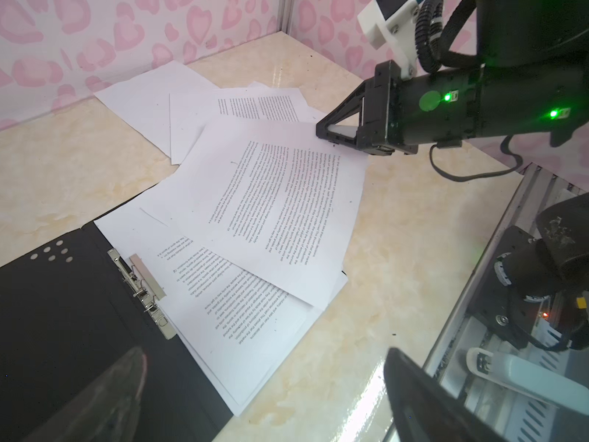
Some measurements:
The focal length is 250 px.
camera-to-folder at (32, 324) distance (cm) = 24.0
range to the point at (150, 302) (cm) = 28.3
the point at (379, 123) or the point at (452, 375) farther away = point at (452, 375)
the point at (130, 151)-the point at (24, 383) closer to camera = point at (24, 383)
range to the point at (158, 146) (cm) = 42.1
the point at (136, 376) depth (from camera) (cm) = 8.1
